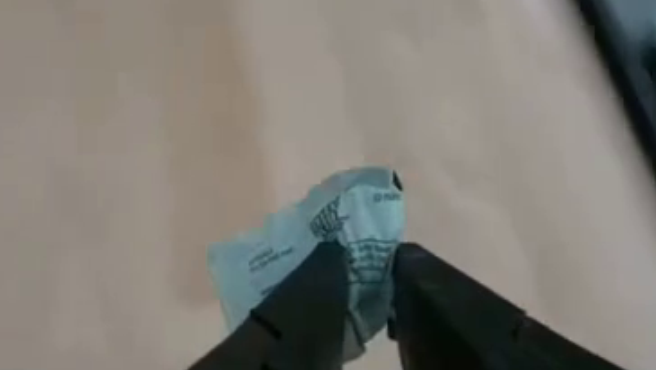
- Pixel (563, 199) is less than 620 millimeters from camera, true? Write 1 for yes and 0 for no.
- 1
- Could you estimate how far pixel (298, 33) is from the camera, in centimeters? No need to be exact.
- 29 centimeters.
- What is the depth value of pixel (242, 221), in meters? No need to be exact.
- 0.23 meters.
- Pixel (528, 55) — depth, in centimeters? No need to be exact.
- 39 centimeters.
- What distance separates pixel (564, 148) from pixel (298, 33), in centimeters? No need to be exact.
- 19 centimeters.
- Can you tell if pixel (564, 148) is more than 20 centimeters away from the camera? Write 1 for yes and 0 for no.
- 1
